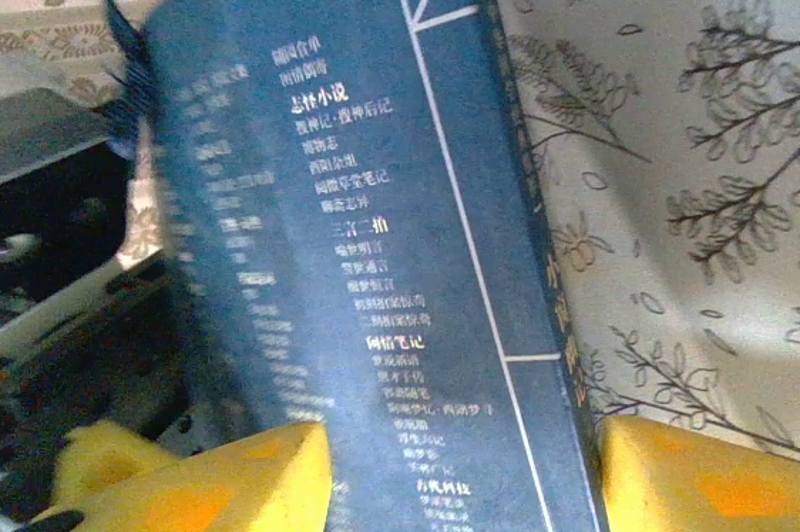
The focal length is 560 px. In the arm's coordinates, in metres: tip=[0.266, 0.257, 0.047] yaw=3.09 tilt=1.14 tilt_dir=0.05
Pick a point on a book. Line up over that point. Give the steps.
Book: pixel (410, 262)
Spot straight below the gripper: (479, 438)
Gap right in the picture ~ -0.015 m
Gap up in the picture ~ 0.027 m
Picture right, in the arm's axes = (cos(yaw), sin(yaw)) = (cos(3.09), sin(3.09)) = (-0.999, 0.052)
Picture up, in the arm's axes = (-sin(yaw), cos(yaw)) = (-0.052, -0.999)
Move = gap right * picture right + gap up * picture up = -0.015 * (-0.999, 0.052) + 0.027 * (-0.052, -0.999) = (0.014, -0.028) m
Goal = tip + move = (0.266, 0.257) + (0.014, -0.028) = (0.280, 0.229) m
Length of the move = sqrt(0.014**2 + (-0.028)**2) = 0.031 m
Lined up already (within 0.02 m)? 0.031 >= 0.02, so no
